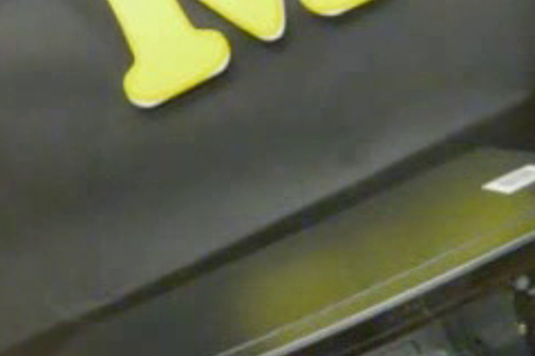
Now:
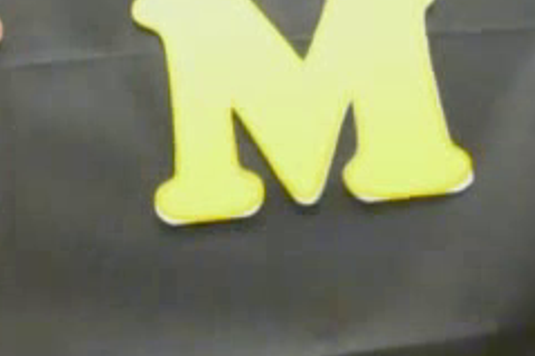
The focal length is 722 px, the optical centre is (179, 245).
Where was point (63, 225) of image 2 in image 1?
[50, 148]
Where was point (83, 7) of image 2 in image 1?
out of view
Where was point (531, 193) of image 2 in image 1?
out of view
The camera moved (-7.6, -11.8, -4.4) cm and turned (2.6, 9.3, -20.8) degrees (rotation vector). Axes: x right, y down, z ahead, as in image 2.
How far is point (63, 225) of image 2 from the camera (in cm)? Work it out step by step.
Match in image 1: (50, 148)
Lens distortion: too large to triangulate
Depth by eye ≈ 73.3 cm
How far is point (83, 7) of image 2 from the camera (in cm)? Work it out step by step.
Match in image 1: out of view, so can't triangulate
Depth by eye ≈ 76.1 cm
